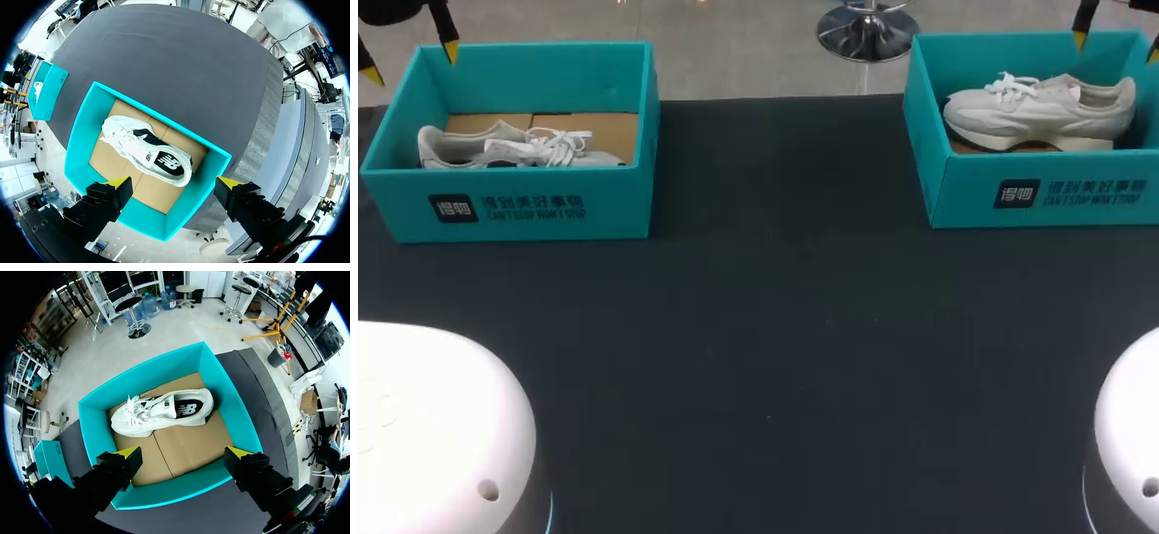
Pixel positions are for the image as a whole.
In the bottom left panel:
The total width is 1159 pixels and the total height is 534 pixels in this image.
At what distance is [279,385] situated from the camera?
3.889 feet

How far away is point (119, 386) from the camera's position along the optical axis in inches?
10.24

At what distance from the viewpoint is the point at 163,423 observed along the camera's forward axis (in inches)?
9.70

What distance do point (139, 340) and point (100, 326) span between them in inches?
55.22

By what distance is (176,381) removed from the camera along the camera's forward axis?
364 mm

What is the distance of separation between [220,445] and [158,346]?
1.42m

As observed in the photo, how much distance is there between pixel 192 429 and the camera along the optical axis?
33.2cm

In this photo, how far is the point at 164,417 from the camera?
9.35 inches

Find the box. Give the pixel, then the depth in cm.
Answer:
(93, 435), 23.1 cm

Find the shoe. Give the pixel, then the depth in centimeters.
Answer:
[163,411], 24.1 centimeters

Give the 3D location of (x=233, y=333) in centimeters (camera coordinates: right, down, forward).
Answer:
(76.4, -111.9, 139.3)

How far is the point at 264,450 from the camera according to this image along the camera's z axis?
315 mm

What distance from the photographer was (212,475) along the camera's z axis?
0.22 metres

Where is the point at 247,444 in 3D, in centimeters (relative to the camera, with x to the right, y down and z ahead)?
(15.5, 9.4, 23.6)

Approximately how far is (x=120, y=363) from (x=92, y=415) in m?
1.33

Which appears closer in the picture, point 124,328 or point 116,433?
point 116,433

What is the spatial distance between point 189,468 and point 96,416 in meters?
0.32

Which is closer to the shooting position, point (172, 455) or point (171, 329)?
point (172, 455)

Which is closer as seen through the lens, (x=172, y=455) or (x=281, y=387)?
(x=172, y=455)
